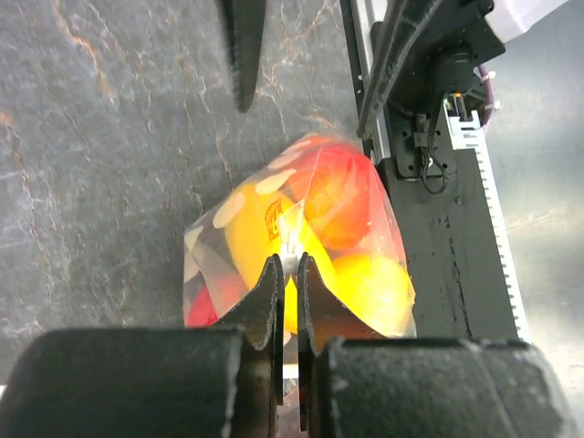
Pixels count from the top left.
A string stretched from point (15,214) to point (553,208) would measure 22 in.
Point (411,38) sits 5 in from the camera.
Going straight from point (450,192) to point (411,38) covers 12 in.
Measured from the camera, point (90,307) is 13 in away.
The camera sees point (151,65) at a depth of 15 in.
